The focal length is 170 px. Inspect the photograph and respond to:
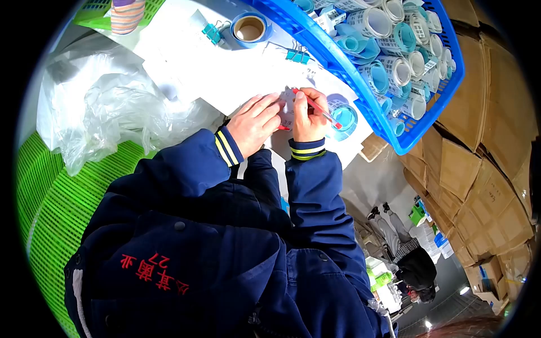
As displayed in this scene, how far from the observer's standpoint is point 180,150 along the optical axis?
0.786ft

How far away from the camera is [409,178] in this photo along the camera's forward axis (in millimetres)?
1664

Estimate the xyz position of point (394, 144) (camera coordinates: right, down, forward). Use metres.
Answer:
(0.243, -0.077, 0.306)

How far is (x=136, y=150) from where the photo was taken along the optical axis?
63.9 cm

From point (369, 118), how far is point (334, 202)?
0.23 meters

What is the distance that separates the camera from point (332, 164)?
29.8cm

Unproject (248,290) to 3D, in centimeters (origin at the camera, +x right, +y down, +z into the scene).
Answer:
(-2.9, 10.0, 13.1)

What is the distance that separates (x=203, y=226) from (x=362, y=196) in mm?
1934

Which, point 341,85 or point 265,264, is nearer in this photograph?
point 265,264

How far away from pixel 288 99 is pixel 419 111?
1.077 feet

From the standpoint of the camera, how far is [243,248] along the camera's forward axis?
7.33 inches

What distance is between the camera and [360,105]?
33.0 centimetres

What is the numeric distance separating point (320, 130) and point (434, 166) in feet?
3.44

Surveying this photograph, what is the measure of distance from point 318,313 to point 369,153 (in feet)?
3.09

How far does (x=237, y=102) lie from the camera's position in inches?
11.73

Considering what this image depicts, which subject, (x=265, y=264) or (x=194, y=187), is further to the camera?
(x=194, y=187)

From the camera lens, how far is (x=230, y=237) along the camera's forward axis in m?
0.20

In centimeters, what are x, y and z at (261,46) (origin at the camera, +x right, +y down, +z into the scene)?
(-3.4, -23.7, 23.7)

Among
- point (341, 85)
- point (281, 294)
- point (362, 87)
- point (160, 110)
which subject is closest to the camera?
point (281, 294)

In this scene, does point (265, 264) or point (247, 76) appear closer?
point (265, 264)

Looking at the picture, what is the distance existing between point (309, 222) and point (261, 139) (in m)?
0.18

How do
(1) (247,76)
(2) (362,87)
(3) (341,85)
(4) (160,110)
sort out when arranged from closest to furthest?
(2) (362,87) → (1) (247,76) → (3) (341,85) → (4) (160,110)

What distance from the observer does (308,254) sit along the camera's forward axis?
0.760ft
